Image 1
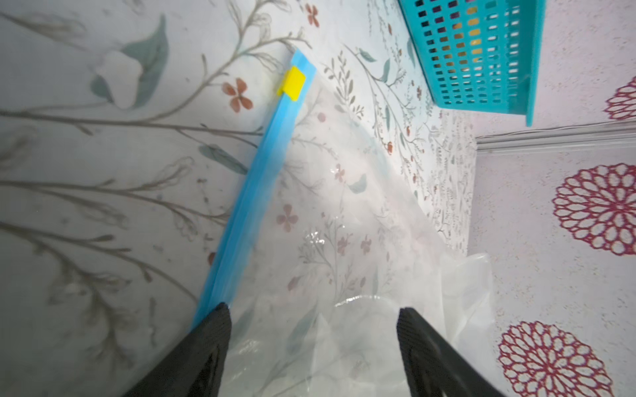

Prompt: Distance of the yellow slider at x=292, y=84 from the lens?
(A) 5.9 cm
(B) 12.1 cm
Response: (B)

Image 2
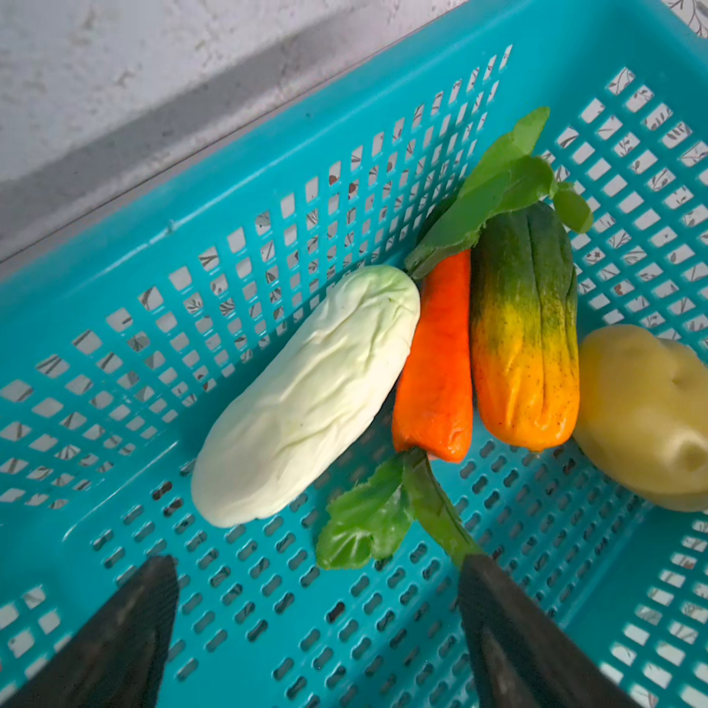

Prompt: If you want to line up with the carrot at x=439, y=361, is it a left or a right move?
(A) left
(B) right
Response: (B)

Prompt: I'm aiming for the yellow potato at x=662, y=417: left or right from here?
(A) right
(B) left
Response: (A)

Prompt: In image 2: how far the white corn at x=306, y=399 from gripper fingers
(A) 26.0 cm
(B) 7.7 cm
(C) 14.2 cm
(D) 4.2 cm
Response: (B)

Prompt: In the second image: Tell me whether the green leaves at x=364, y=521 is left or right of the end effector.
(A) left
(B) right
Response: (B)

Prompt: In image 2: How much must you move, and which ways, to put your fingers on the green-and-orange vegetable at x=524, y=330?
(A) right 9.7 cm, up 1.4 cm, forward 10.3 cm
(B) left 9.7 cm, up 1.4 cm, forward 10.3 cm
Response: (A)

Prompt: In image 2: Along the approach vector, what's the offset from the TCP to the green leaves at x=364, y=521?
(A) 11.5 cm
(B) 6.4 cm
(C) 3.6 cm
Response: (B)

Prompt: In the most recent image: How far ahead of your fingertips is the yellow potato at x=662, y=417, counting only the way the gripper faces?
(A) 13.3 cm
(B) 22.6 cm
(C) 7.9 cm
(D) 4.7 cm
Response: (C)

